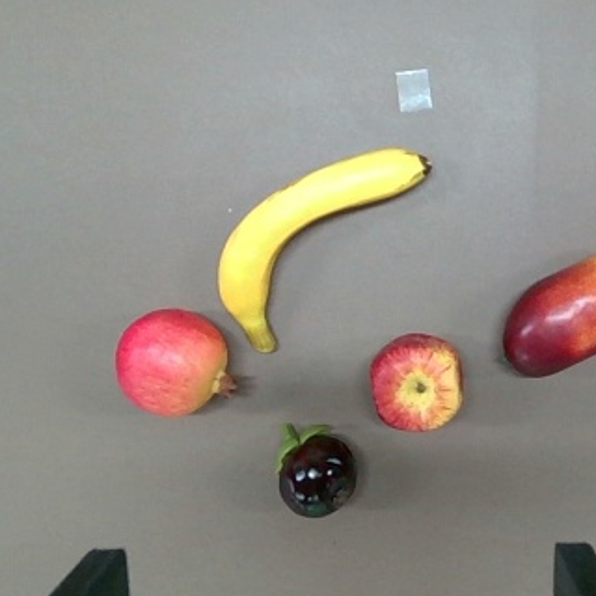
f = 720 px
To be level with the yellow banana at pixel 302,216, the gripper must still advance 36.5 centimetres.
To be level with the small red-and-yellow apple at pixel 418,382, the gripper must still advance 33.4 centimetres.
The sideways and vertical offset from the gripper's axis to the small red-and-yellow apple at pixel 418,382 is 2.8 centimetres to the right and 3.2 centimetres down.
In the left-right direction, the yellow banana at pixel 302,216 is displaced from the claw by 5.4 centimetres to the left.
